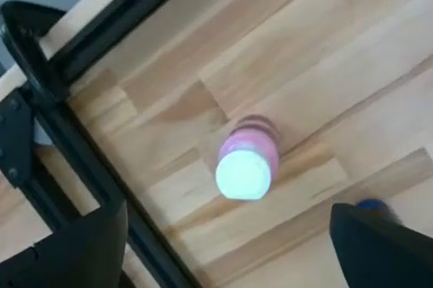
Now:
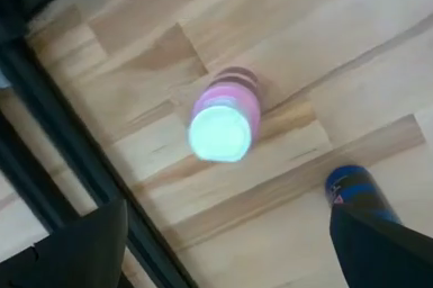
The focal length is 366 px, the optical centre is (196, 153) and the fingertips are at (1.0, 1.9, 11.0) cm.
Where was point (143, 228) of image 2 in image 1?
[175, 269]
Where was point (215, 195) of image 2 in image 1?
[242, 234]
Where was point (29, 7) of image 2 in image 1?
[70, 75]
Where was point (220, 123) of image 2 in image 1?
[243, 165]
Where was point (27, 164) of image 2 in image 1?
[67, 212]
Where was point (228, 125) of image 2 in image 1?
[250, 166]
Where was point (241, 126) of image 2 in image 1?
[262, 167]
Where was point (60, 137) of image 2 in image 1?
[97, 187]
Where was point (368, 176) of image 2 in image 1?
[387, 208]
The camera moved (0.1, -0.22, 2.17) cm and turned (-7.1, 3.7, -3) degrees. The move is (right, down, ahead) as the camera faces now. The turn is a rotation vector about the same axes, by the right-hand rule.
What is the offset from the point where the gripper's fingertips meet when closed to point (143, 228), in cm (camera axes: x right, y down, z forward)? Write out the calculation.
Same point in image 1: (175, 269)
Lens distortion: small
Corrected for the turn = (175, 269) rotated by (7.1, -3.7, 3) degrees = (147, 219)
Disparity in y = 219 - 228 = -9 px, too small to triangulate
Depth by eye ≈ 28.1 cm
Right of the camera = (x - centre x) * depth / focal length = (143 - 196) * 28.1 / 366 = -4.1 cm
Down from the camera = (y - centre y) * depth / focal length = (228 - 153) * 28.1 / 366 = 5.8 cm
Offset = (right, down, depth) - fingertips = (-4.1, 5.8, 28.1) - (1.0, 1.9, 11.0) = (-5.1, 3.9, 17.1) cm
If I closed now, would that point be between the fingertips? no
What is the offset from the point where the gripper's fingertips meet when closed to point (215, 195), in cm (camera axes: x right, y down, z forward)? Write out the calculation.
Same point in image 1: (242, 234)
Lens distortion: small
Corrected for the turn = (242, 234) rotated by (7.1, -3.7, 3) degrees = (214, 189)
Disparity in y = 189 - 195 = -6 px, too small to triangulate
Depth by eye ≈ 27.8 cm
Right of the camera = (x - centre x) * depth / focal length = (215 - 196) * 27.8 / 366 = 1.4 cm
Down from the camera = (y - centre y) * depth / focal length = (195 - 153) * 27.8 / 366 = 3.2 cm
Offset = (right, down, depth) - fingertips = (1.4, 3.2, 27.8) - (1.0, 1.9, 11.0) = (0.4, 1.3, 16.8) cm
If I closed now, would that point be between the fingertips? no
